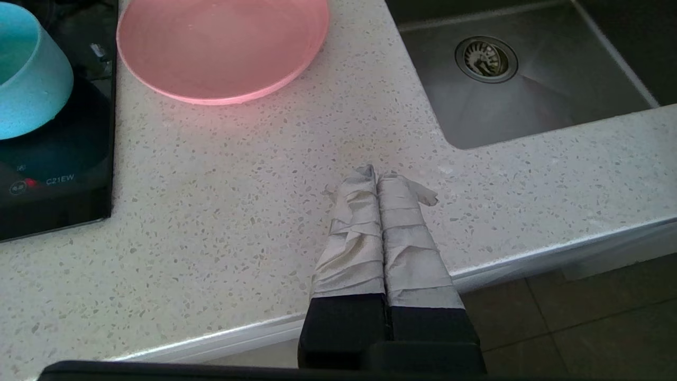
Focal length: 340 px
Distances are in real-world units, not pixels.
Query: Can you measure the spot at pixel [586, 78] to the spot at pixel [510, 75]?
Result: Around 13.5 centimeters
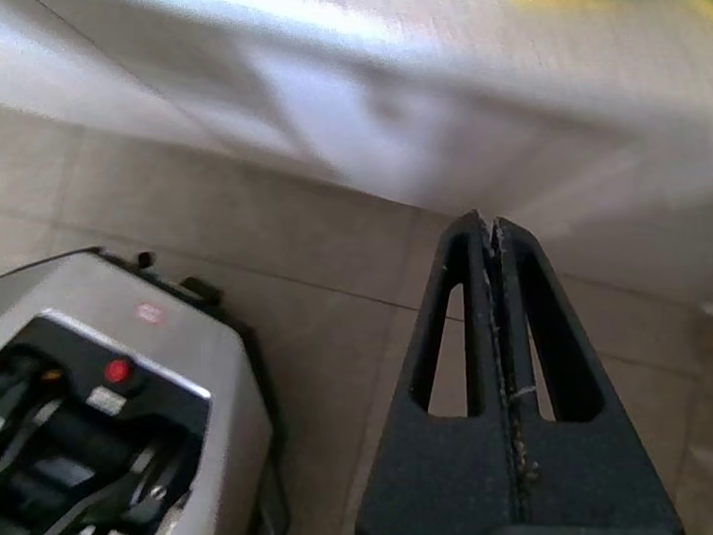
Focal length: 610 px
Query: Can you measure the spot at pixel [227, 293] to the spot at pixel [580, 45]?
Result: Around 88.9 centimeters
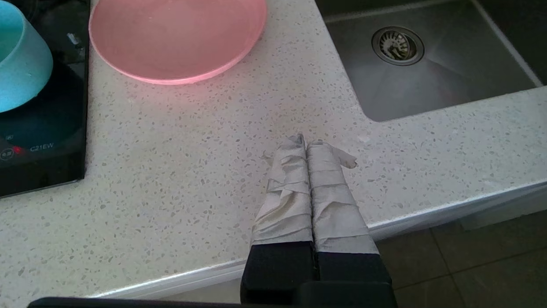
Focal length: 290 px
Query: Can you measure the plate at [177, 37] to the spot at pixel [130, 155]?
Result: Around 15.7 centimeters
